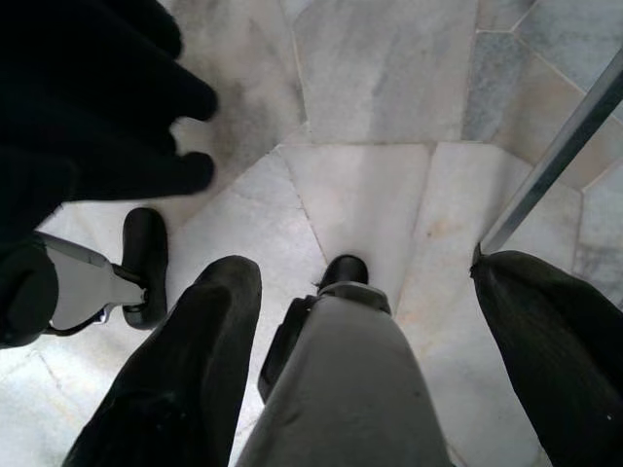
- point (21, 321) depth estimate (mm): 293
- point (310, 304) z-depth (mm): 270
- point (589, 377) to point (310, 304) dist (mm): 216
